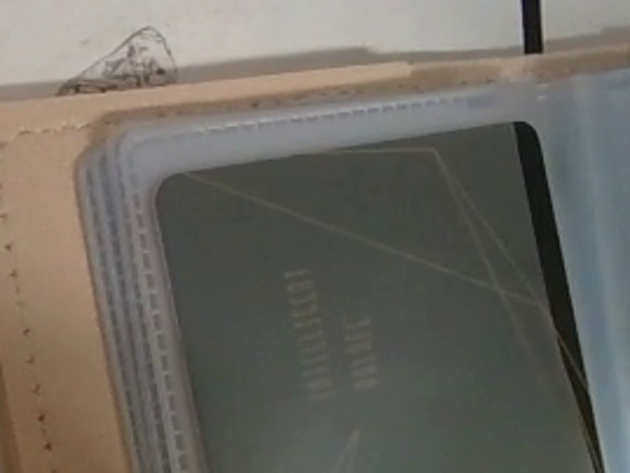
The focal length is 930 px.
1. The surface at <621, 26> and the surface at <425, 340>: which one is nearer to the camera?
That would be the surface at <425, 340>.
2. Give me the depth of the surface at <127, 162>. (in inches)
I'd estimate 4 inches.
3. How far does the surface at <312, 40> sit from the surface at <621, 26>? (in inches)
My estimate is 2 inches.
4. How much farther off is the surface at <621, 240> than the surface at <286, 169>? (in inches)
1 inch more distance.
